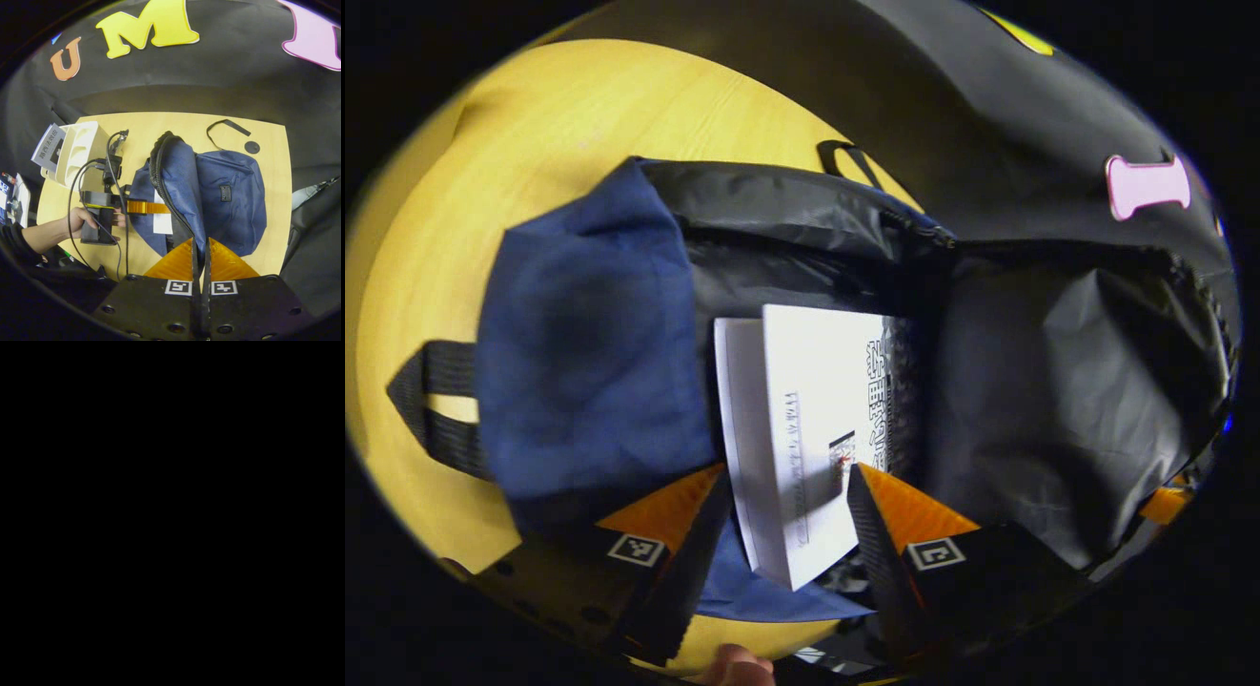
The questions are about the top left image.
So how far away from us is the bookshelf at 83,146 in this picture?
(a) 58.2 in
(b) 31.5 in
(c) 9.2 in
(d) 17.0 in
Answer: (d)
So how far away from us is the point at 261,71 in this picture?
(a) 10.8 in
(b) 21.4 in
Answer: (a)
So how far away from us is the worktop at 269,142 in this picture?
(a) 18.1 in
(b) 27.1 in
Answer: (a)
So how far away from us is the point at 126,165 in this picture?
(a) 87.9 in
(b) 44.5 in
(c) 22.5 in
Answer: (c)
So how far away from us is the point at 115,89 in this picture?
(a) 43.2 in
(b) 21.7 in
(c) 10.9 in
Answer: (b)
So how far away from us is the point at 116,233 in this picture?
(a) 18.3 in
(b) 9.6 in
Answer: (a)
